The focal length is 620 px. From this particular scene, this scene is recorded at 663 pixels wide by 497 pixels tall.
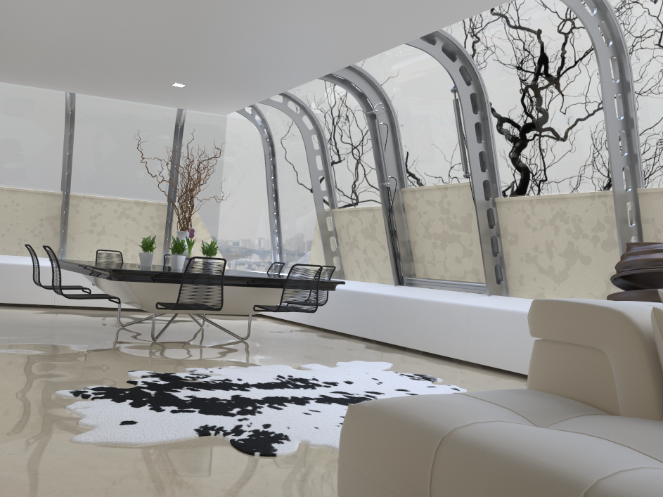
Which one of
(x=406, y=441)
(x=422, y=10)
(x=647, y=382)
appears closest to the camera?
(x=406, y=441)

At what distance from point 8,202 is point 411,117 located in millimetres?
6072

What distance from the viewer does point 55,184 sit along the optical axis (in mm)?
9415

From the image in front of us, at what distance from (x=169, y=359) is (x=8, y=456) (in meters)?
2.77

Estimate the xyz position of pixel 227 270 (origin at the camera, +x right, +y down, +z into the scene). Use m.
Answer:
(-1.38, 0.29, 8.32)

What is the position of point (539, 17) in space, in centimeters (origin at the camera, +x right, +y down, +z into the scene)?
(178, -197, 529)

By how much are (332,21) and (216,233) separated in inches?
230

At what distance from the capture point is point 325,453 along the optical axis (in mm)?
3051

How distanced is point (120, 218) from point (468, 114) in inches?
233

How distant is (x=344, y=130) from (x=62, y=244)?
4.71 m

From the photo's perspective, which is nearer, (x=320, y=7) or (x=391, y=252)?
(x=320, y=7)

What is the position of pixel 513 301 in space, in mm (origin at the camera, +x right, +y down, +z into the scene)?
(1779, 522, 6067)

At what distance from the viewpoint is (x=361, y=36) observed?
536cm

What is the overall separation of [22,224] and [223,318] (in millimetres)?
3307

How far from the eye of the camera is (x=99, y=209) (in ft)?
31.6

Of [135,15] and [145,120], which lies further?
[145,120]

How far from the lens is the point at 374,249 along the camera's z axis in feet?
27.4

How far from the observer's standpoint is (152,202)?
982cm

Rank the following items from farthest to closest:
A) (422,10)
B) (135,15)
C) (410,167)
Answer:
(410,167), (135,15), (422,10)

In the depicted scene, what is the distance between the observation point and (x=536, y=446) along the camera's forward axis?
1623 mm

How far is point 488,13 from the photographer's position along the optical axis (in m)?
5.47

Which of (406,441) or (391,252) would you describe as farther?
(391,252)

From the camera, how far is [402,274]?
7.97 meters
